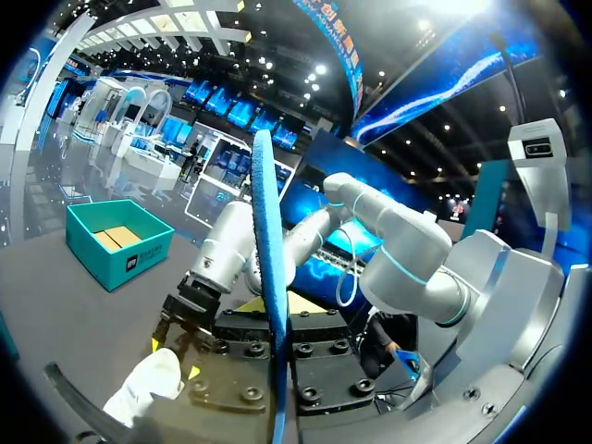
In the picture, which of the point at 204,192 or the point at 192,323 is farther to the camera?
the point at 204,192

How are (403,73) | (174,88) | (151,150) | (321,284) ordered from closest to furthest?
(321,284) → (403,73) → (151,150) → (174,88)

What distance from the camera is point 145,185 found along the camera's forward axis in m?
3.621

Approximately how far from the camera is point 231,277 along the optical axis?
13.67 inches

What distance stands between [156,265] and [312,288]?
2.152 metres

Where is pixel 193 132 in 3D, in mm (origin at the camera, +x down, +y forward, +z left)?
(-3063, 5691, 3314)

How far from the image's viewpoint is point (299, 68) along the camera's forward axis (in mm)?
4118

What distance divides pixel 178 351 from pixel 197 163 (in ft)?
21.643

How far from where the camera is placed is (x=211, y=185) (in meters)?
5.593

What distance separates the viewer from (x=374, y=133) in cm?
491.2

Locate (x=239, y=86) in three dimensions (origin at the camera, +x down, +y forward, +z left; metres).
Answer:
(-4.908, 5.729, 1.842)

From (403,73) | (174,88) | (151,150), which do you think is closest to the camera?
(403,73)

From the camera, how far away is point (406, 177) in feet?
19.432

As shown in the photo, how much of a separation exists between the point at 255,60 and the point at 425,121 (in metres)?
5.002

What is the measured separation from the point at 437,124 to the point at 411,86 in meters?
1.251

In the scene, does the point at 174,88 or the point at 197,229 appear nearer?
the point at 197,229

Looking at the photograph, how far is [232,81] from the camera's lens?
5.605 meters

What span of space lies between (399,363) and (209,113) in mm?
7636

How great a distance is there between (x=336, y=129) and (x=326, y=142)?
4606 mm

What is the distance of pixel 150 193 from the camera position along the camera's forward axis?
136.86 inches

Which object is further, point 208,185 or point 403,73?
point 208,185

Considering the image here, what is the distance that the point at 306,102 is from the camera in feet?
18.176

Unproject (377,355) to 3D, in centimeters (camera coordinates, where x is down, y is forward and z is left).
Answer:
(95.9, 105.3, -62.9)
